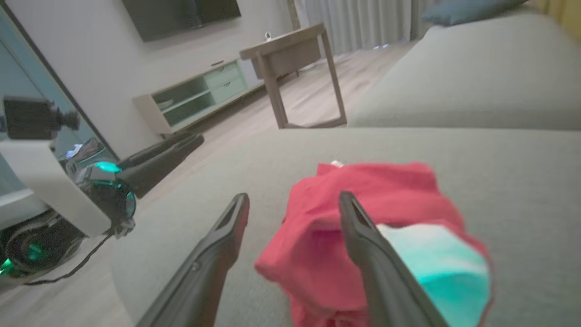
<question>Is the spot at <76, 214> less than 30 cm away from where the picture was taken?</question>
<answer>Yes</answer>
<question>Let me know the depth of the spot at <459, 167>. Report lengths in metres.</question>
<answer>That's 0.272 m.</answer>
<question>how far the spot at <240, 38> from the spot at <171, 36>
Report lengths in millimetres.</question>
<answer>Around 880 mm, point to point.</answer>
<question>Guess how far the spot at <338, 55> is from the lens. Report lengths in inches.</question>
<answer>Depth: 145.8 in.</answer>
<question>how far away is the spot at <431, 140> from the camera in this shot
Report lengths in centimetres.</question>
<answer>Close to 34.5 cm.</answer>
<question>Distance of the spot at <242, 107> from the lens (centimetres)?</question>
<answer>Close to 261.6 cm.</answer>
